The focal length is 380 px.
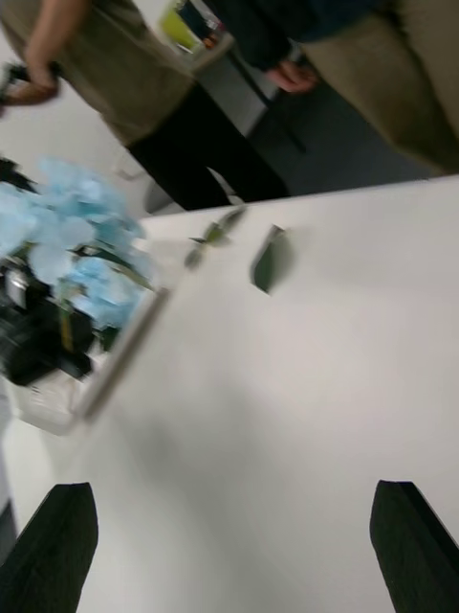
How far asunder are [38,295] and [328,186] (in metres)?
1.663

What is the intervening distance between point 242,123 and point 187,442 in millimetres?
2682

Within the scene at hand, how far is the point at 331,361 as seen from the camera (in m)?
0.394

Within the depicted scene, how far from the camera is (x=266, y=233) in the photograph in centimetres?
61.0

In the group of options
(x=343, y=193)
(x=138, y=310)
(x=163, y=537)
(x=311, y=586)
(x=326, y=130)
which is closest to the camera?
(x=311, y=586)

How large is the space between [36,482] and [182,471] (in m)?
0.425

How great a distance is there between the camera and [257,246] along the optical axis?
0.606 metres

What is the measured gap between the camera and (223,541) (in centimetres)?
37.3

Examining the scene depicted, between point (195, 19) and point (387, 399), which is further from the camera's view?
point (195, 19)

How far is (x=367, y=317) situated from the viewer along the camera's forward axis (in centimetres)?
39.2

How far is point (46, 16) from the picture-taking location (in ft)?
3.249

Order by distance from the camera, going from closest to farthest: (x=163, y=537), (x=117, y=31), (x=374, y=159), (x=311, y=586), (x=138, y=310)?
1. (x=311, y=586)
2. (x=163, y=537)
3. (x=138, y=310)
4. (x=117, y=31)
5. (x=374, y=159)

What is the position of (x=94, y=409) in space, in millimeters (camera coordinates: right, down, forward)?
(-247, 192, 710)

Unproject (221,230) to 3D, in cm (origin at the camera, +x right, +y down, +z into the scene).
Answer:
(-0.6, -14.6, 70.8)

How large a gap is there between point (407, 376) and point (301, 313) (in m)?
0.156

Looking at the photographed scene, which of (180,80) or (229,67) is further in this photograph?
(229,67)

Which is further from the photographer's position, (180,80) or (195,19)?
(195,19)

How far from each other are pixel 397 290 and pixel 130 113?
44.12 inches

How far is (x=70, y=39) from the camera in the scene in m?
1.043

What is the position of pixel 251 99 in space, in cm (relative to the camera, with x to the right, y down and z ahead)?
(19.5, -149.6, 267.8)

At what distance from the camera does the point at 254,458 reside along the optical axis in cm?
39.9

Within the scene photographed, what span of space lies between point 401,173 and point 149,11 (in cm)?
175.7

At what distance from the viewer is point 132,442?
56.8cm
